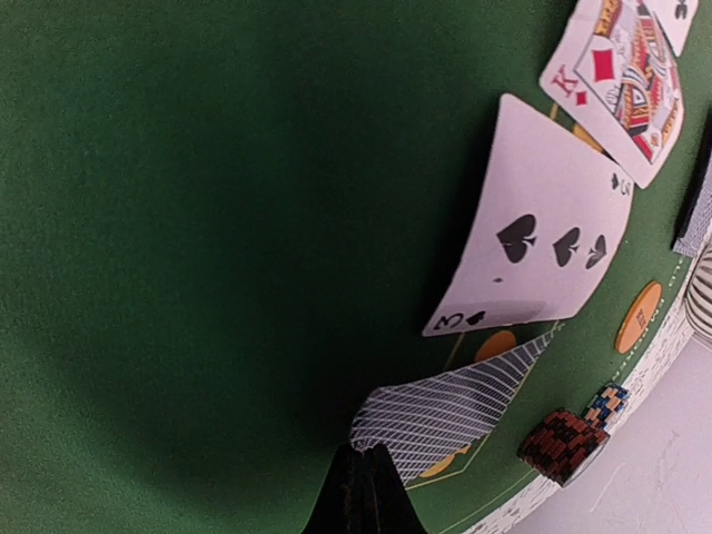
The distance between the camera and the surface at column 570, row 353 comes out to 152 mm.
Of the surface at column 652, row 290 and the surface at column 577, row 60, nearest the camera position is the surface at column 577, row 60.
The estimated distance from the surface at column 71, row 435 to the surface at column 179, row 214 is 58 mm.
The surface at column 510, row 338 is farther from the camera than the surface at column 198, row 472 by 35 mm.
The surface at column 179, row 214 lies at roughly 56 mm from the camera.
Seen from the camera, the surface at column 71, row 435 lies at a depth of 62 mm.
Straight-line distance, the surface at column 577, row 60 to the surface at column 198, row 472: 143 mm.
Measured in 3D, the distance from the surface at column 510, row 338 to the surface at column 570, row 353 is 60 mm.
